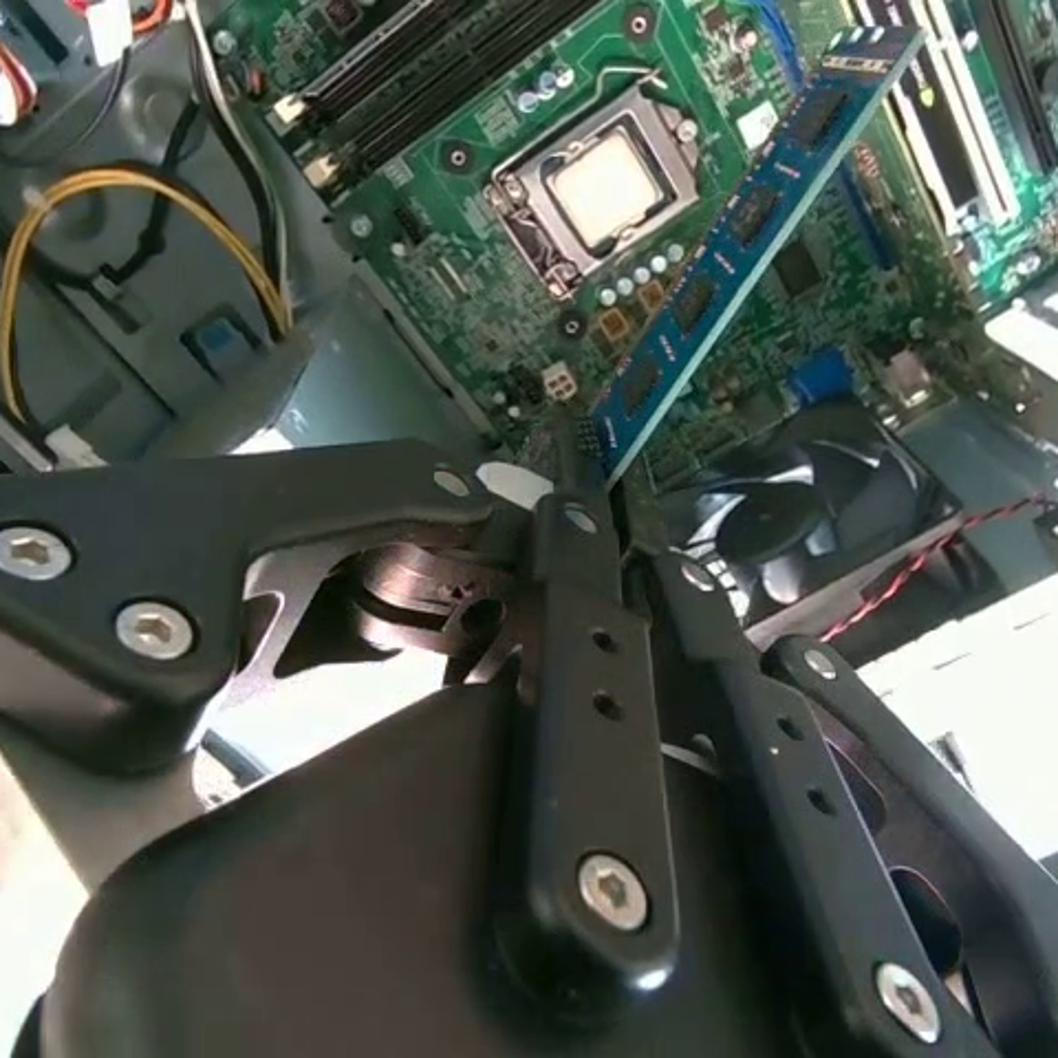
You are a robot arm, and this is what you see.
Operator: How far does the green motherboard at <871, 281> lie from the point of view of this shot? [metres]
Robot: 0.335 m
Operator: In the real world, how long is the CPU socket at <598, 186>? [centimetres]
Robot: 6.9 cm
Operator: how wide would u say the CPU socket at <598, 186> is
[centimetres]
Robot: 4.7 cm
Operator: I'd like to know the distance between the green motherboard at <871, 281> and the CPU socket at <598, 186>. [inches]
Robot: 4.5 in
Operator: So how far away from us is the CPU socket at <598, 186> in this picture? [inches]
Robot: 12.2 in
